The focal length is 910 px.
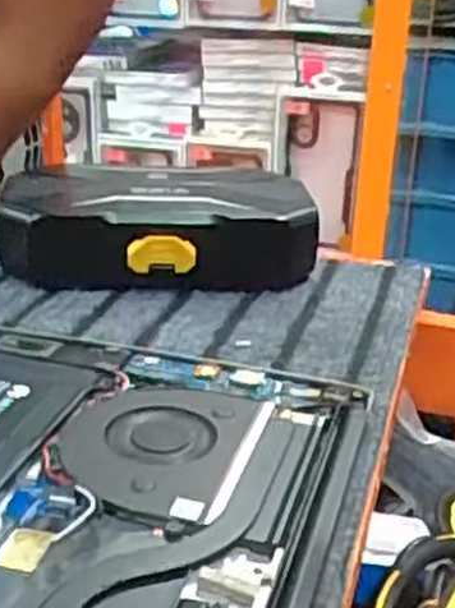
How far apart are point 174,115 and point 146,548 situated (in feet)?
2.858

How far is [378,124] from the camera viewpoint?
1032 mm

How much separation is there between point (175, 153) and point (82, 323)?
64.2 cm

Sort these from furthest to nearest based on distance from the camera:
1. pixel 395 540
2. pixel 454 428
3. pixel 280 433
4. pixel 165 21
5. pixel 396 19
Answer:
pixel 165 21 → pixel 396 19 → pixel 454 428 → pixel 395 540 → pixel 280 433

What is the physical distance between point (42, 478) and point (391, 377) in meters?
0.191

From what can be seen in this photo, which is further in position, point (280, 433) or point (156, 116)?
point (156, 116)

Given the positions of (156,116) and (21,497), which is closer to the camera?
(21,497)

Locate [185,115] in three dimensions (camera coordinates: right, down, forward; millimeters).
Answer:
(-50, -227, 1103)

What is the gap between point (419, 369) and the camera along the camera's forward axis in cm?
57.4

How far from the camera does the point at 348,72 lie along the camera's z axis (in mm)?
1024

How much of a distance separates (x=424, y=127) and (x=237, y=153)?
110.1 centimetres

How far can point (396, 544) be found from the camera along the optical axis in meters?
0.483

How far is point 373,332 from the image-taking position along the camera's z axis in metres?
0.482

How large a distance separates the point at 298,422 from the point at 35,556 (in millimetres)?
127

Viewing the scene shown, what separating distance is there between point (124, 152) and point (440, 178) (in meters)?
1.216

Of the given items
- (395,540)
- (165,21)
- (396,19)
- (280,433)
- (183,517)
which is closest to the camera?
(183,517)

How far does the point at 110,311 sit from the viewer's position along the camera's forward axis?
1.627 feet

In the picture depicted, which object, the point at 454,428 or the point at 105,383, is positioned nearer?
the point at 105,383

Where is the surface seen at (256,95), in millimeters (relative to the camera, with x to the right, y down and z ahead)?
(34, -246, 1080)

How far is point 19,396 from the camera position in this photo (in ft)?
1.218

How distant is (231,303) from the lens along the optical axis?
20.14 inches

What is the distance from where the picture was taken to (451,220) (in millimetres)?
2225

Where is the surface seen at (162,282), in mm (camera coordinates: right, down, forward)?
(-37, -12, 518)
